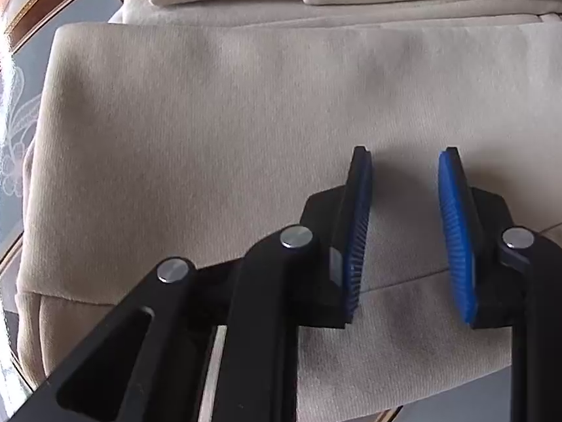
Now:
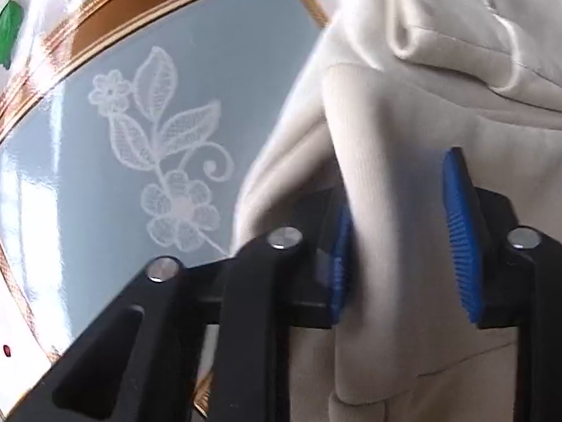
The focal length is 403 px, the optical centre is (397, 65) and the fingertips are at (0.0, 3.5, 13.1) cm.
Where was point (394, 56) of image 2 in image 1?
[151, 6]
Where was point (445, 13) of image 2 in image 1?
out of view
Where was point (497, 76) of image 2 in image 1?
out of view
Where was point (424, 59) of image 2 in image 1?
out of view
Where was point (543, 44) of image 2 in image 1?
out of view
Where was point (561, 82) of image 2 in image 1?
out of view
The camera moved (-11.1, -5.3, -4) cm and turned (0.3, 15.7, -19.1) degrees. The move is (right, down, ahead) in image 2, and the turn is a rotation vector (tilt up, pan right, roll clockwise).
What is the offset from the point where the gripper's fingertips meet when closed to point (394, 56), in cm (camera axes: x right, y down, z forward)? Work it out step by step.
In image 1: (151, 6)
Lens distortion: too large to triangulate
Estimated depth ~ 14.3 cm
Right of the camera = (x - centre x) * depth / focal length = (394 - 397) * 14.3 / 403 = -0.1 cm
Down from the camera = (y - centre y) * depth / focal length = (56 - 65) * 14.3 / 403 = -0.3 cm
Offset = (right, down, depth) - fingertips = (-0.1, -0.3, 14.3) - (0.0, 3.5, 13.1) = (-0.1, -3.8, 1.2) cm
Between the fingers? no
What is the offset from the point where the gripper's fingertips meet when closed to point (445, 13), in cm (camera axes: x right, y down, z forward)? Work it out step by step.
In image 1: out of view, so can't triangulate
Estimated depth ~ 15.6 cm
Right of the camera = (x - centre x) * depth / focal length = (445 - 397) * 15.6 / 403 = 1.9 cm
Down from the camera = (y - centre y) * depth / focal length = (13 - 65) * 15.6 / 403 = -2.0 cm
Offset = (right, down, depth) - fingertips = (1.9, -2.0, 15.6) - (0.0, 3.5, 13.1) = (1.9, -5.5, 2.5) cm
Between the fingers? no
